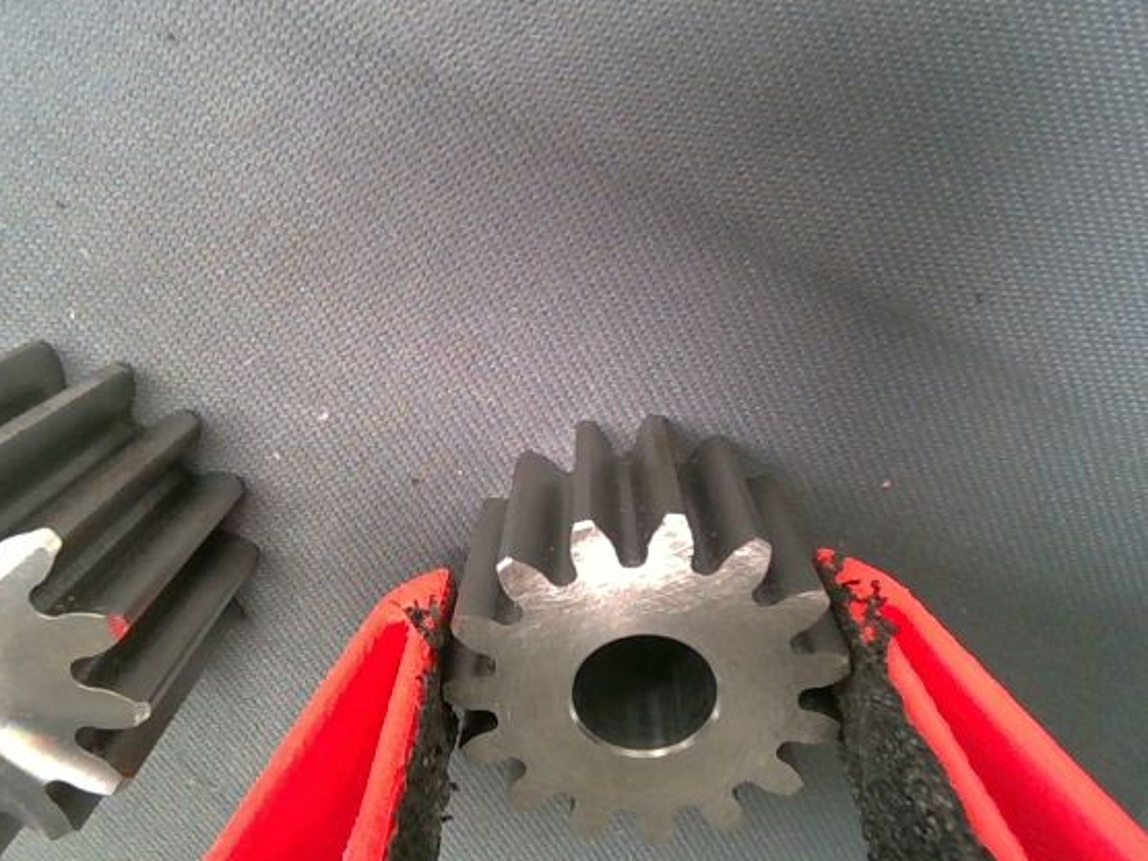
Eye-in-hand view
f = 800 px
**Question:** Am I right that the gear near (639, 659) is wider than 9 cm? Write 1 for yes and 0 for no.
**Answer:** 0

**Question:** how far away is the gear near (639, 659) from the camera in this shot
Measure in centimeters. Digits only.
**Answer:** 9

